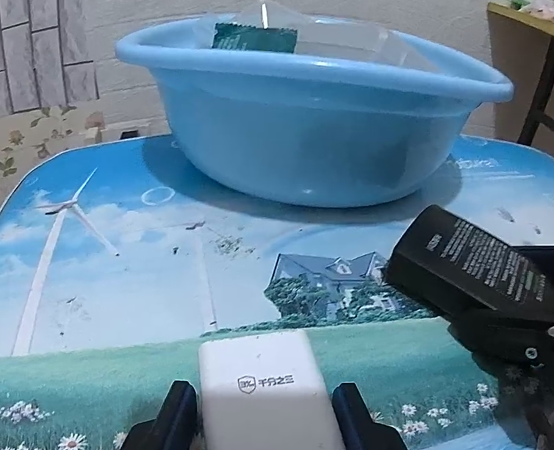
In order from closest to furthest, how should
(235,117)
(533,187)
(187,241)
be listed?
(235,117) → (187,241) → (533,187)

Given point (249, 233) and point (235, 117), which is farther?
point (249, 233)

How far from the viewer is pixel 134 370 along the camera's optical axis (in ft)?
0.42

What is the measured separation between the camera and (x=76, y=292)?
15.9 centimetres

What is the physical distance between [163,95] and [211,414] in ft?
0.56

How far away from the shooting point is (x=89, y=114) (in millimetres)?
749

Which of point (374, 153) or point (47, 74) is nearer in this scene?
point (374, 153)

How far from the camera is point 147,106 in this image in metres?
0.77

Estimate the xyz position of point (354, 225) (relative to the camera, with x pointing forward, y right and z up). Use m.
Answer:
(0.211, 0.044, 0.000)

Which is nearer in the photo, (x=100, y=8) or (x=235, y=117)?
(x=235, y=117)

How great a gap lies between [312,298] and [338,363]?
0.04 metres

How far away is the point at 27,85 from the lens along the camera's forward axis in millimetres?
664

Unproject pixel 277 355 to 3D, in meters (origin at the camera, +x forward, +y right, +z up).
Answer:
(0.113, 0.000, -0.041)

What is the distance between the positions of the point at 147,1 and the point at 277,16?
1.802ft

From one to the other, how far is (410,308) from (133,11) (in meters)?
0.76

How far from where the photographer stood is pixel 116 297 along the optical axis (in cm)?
15.9

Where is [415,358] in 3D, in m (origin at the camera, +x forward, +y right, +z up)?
(0.140, 0.058, -0.053)

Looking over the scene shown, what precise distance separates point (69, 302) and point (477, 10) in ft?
3.24

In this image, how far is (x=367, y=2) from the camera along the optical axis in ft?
2.28

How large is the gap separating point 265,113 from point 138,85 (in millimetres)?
692

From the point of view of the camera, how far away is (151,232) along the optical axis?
0.20 meters

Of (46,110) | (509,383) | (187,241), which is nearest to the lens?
(509,383)

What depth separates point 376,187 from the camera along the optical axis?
199 millimetres
